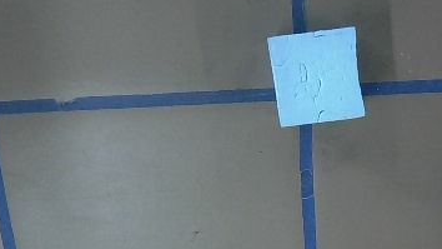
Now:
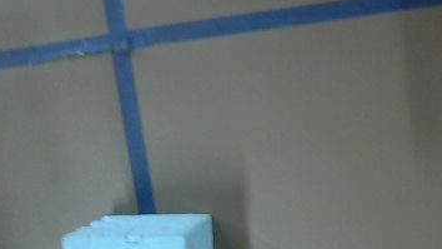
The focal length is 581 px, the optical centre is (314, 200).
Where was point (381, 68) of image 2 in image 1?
out of view
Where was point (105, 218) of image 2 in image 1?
out of view
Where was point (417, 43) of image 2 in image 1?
out of view
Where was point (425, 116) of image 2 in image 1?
out of view
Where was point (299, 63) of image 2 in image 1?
out of view
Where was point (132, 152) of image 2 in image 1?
out of view
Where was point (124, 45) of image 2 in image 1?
out of view
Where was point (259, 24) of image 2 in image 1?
out of view
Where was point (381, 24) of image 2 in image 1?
out of view
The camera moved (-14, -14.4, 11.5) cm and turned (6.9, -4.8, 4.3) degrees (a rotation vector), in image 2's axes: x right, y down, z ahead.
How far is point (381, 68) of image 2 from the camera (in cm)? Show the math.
In image 1: out of view, so can't triangulate
Depth by eye ≈ 31.1 cm
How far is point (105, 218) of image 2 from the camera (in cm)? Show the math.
In image 1: out of view, so can't triangulate
Depth by eye ≈ 32.3 cm
